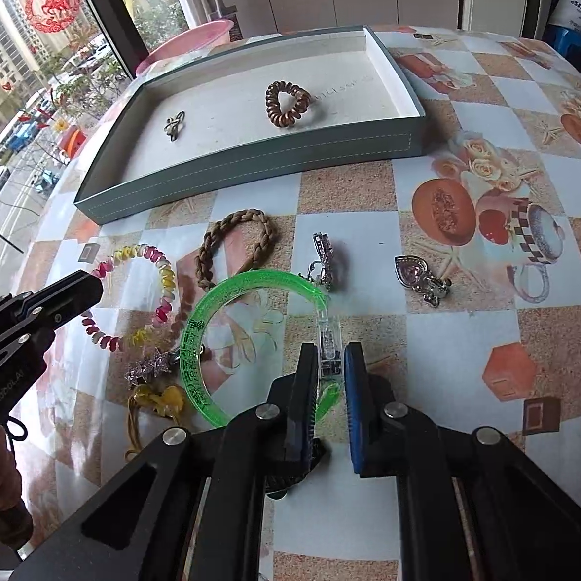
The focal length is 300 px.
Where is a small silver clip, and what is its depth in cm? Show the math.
Pixel: (414, 274)
Opposite edges: (395, 258), (444, 297)
Size in pixels = √((444 - 395)² + (297 - 258)²) = 63 px
Real size ≈ 3.4 cm
Depth = focal length × real size / size in pixels = 300 × 3.4 / 63 = 16.2 cm
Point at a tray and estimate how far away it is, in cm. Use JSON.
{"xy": [365, 112], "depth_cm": 22.7}
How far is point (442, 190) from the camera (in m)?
0.18
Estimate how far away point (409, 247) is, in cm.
17.0
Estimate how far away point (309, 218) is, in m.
0.19
